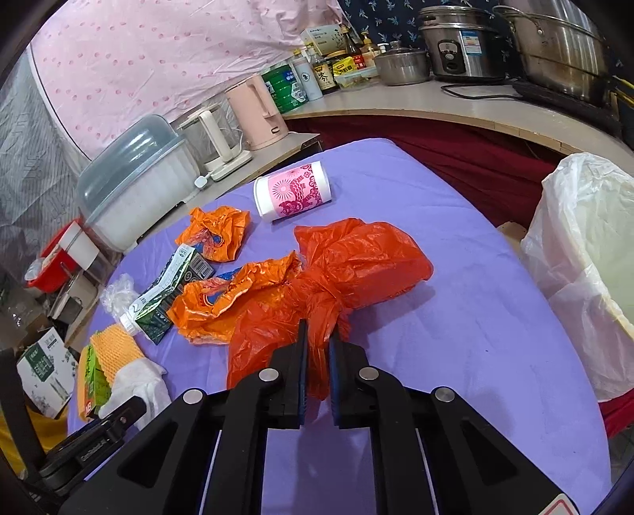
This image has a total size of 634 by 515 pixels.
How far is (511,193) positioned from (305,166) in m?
0.41

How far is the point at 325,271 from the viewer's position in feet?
0.42

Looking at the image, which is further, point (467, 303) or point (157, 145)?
point (157, 145)

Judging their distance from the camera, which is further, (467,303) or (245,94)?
(245,94)

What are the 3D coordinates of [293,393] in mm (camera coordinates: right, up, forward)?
(-8, -40, 70)

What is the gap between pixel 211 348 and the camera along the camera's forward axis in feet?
0.67

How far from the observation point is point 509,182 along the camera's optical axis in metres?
0.35

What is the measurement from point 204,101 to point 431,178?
33.09 inches

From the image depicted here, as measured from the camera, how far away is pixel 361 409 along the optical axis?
64 mm

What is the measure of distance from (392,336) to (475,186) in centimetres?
46.7

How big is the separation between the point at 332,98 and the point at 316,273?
818 mm

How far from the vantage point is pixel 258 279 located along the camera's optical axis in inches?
7.65

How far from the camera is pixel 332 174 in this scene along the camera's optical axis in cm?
34.5

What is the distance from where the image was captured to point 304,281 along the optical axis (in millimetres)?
130

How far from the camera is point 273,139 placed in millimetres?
708

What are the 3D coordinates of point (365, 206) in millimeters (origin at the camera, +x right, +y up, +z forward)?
(52, 68, 269)
